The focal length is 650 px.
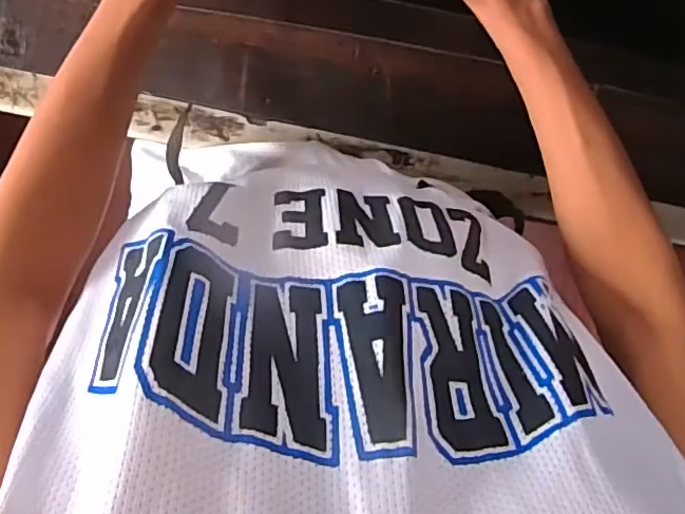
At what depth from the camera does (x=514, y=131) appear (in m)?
0.543

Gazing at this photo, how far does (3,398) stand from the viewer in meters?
0.259

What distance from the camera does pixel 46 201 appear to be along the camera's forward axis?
331mm

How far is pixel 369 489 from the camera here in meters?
0.230

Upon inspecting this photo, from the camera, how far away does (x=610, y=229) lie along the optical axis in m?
0.400

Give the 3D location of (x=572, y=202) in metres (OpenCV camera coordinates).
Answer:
(0.155, -0.032, 0.416)

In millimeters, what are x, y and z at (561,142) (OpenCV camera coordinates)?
(149, -72, 416)

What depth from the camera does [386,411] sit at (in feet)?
0.844

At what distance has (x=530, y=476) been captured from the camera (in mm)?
242

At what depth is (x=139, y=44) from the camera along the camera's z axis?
0.363m

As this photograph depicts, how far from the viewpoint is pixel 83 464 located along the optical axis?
8.81 inches

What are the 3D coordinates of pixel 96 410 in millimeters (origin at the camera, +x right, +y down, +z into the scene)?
(-99, 66, 251)
